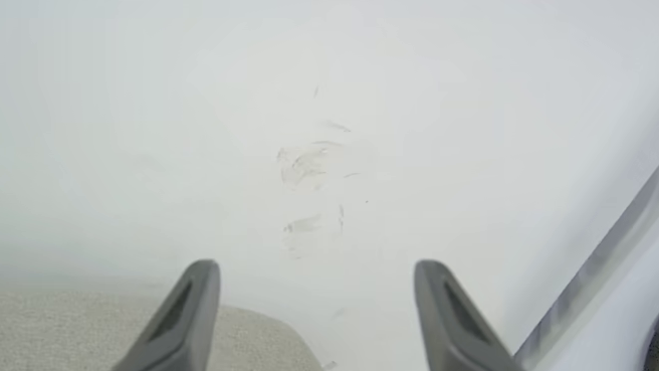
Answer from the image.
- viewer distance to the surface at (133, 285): 0.634 m.
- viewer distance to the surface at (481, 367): 0.079 m.
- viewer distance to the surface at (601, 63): 0.650 m.
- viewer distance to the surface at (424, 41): 0.585 m.
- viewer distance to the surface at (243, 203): 0.622 m.
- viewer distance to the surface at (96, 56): 0.507 m.
